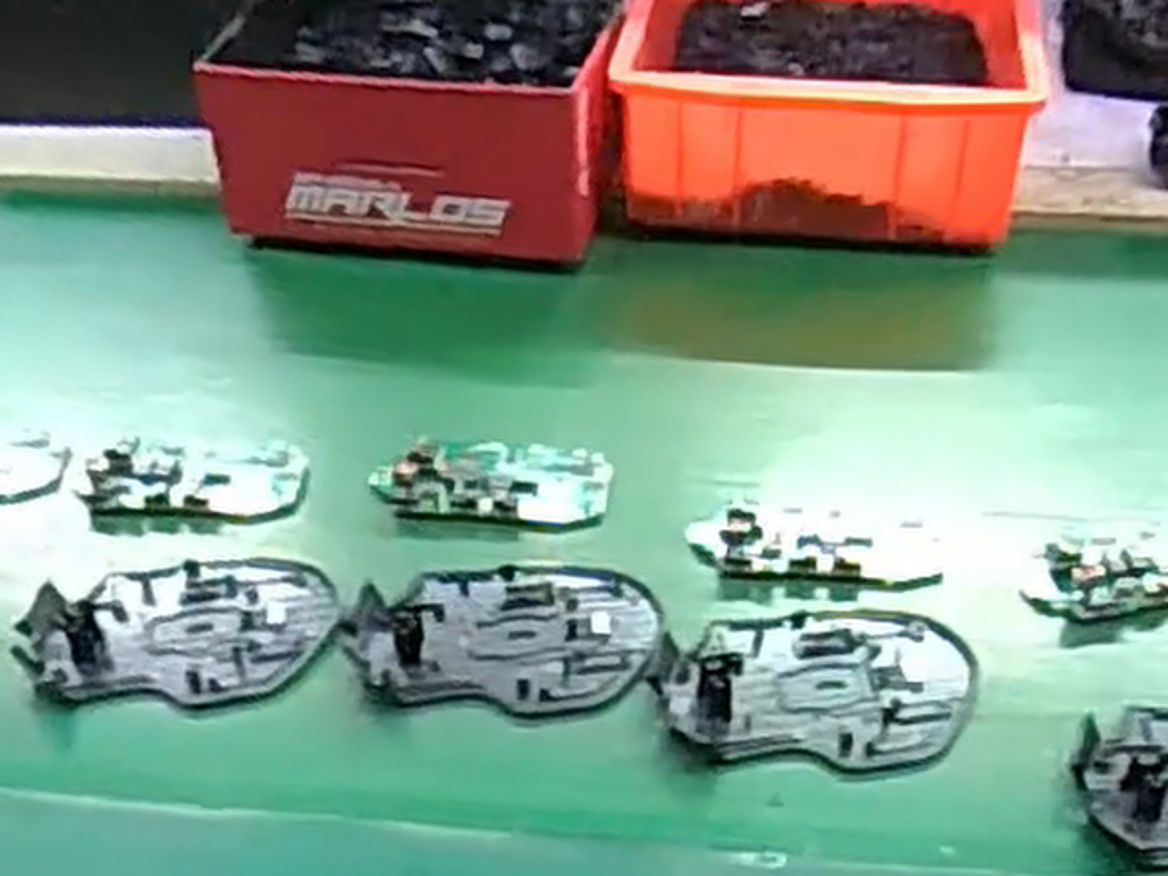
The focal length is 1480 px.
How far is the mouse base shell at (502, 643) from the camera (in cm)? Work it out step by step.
Edges: (341, 637), (664, 637)
Physical span: about 12.3 cm
Apparent span = 664 - 341 = 323 px
Depth = focal length * physical span / apparent span = 1480 * 12.3 / 323 = 56.4 cm
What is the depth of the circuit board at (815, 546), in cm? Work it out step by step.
Edges: (684, 536), (945, 560)
Physical span: about 10.4 cm
Apparent span = sqrt((945 - 684)^2 + (560 - 536)^2) = 262 px
Depth = focal length * physical span / apparent span = 1480 * 10.4 / 262 = 58.7 cm
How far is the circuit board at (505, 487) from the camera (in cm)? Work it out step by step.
Edges: (370, 475), (609, 495)
Physical span: about 10.1 cm
Apparent span = sqrt((609 - 370)^2 + (495 - 475)^2) = 240 px
Depth = focal length * physical span / apparent span = 1480 * 10.1 / 240 = 62.3 cm
